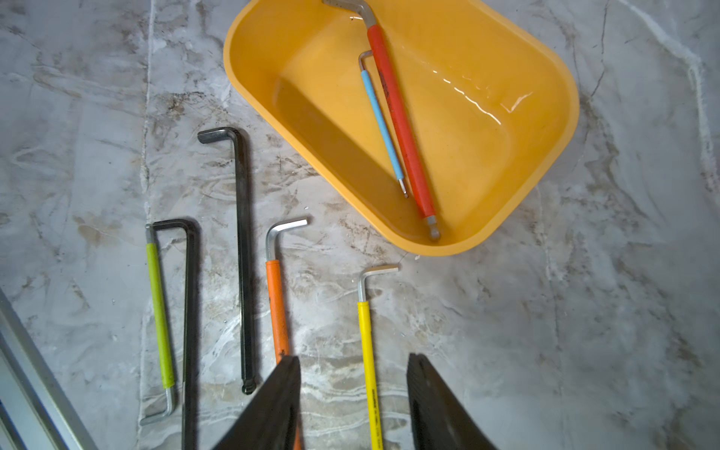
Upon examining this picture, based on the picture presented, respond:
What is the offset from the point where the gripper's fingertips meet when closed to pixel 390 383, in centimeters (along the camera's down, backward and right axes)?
(7.0, -10.9, 2.8)

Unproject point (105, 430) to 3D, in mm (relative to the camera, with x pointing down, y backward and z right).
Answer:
(168, -220, -217)

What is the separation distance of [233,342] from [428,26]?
31.8 centimetres

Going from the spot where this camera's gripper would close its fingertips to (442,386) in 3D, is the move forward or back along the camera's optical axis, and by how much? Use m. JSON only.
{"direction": "back", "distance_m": 0.019}

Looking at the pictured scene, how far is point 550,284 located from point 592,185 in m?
0.088

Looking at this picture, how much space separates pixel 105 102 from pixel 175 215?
0.158 metres

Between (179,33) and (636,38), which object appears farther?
(179,33)

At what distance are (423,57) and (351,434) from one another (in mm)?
317

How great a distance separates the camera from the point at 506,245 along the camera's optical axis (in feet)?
0.700

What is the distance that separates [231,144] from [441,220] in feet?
0.711

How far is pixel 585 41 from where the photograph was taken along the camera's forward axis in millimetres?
237

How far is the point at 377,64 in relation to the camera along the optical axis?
0.776 feet

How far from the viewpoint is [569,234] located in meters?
0.210

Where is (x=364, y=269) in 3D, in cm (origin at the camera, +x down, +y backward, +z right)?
(3.7, -22.2, 0.9)

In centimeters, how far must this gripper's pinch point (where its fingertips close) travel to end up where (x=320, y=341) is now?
13.1

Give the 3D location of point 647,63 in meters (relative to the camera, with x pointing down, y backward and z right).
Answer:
(-0.134, -0.227, 0.263)

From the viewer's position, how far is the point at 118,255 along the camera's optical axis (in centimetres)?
24.8

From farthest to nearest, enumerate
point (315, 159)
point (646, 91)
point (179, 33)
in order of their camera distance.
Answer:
1. point (179, 33)
2. point (646, 91)
3. point (315, 159)

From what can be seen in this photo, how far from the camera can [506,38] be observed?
0.614ft

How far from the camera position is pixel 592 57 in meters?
0.233

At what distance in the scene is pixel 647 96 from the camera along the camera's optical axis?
22.2 centimetres

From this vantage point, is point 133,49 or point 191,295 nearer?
point 191,295

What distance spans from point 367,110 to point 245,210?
0.146 metres

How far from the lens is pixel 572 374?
19.3 centimetres

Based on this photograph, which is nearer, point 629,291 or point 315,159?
point 315,159

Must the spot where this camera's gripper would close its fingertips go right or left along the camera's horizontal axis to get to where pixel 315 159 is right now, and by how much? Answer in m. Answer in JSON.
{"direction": "left", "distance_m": 0.027}

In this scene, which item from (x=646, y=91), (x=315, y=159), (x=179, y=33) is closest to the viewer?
(x=315, y=159)
